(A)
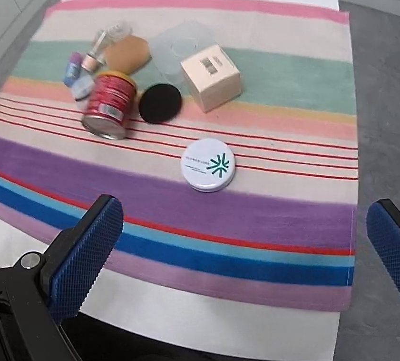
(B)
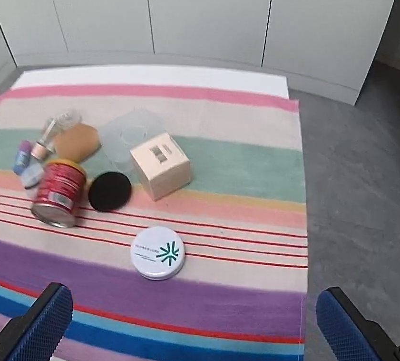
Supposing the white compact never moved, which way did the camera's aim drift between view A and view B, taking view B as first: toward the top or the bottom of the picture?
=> the bottom
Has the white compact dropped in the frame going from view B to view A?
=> no
